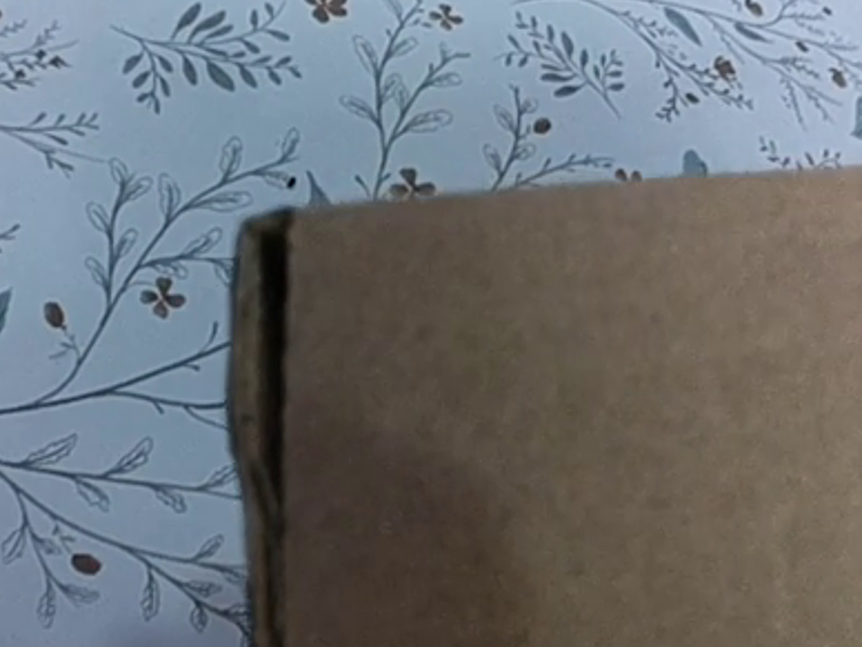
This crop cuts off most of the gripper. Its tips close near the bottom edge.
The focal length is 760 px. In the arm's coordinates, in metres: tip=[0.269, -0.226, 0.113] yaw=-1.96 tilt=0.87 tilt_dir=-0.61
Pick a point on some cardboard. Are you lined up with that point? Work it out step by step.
Cardboard: at (714, 481)
Spot straight below the gripper: (302, 587)
Error right in the picture: about 0.008 m
Error up in the picture: about 0.015 m
Picture right, in the arm's axes = (cos(yaw), sin(yaw)) = (cos(-1.96), sin(-1.96)) = (-0.379, -0.925)
Picture up, in the arm's axes = (-sin(yaw), cos(yaw)) = (0.925, -0.379)
Move = error right * picture right + error up * picture up = 0.008 * (-0.379, -0.925) + 0.015 * (0.925, -0.379) = (0.011, -0.013) m
Goal = tip + move = (0.269, -0.226) + (0.011, -0.013) = (0.280, -0.239) m
Distance to move = sqrt(0.011^2 + (-0.013)^2) = 0.017 m
Lined up (within 0.02 m)? 0.017 < 0.02, so yes
